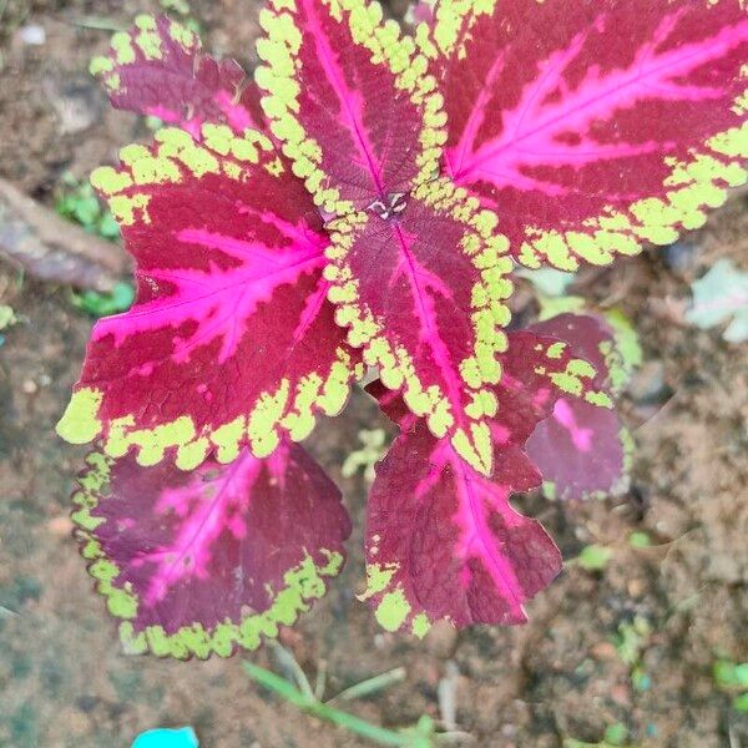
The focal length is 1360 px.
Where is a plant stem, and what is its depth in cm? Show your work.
Pixel: (324, 708)
Edge pixels: (242, 665), (412, 744)
Apparent span = √((412 - 242)² + (744 - 665)²) = 187 px
Actual span ≈ 5.3 cm
Depth = focal length · actual span / apparent span = 1360 · 5.3 / 187 = 38.5 cm
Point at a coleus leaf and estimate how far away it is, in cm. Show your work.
Pixel: (211, 307)
Edge pixels: (193, 466), (228, 127)
Apparent span = √((228 - 193)² + (466 - 127)²) = 341 px
Actual span ≈ 6.7 cm
Depth = focal length · actual span / apparent span = 1360 · 6.7 / 341 = 26.7 cm
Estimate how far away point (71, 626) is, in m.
0.39
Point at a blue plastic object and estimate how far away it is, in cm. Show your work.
Pixel: (167, 738)
Edge pixels: (132, 743), (196, 737)
Apparent span = √((196 - 132)² + (743 - 737)²) = 64 px
Actual span ≈ 1.8 cm
Depth = focal length · actual span / apparent span = 1360 · 1.8 / 64 = 38.2 cm
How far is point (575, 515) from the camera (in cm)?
39.3
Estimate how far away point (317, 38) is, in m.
0.27
